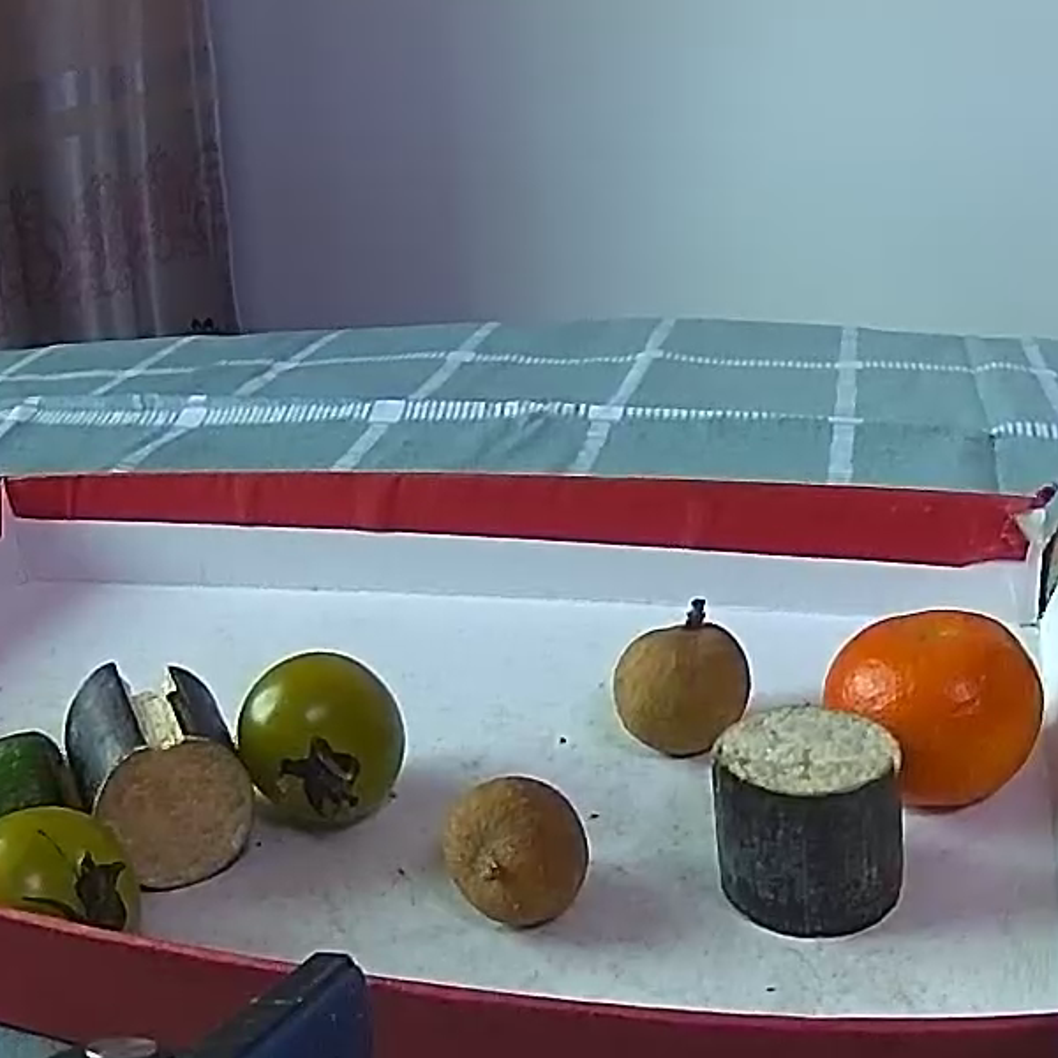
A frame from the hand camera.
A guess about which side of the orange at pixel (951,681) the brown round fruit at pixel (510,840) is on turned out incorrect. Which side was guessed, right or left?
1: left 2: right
2
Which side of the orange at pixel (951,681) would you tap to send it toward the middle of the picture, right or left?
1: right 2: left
1
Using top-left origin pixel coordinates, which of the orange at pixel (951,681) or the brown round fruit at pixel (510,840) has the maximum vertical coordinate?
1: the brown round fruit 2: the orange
1
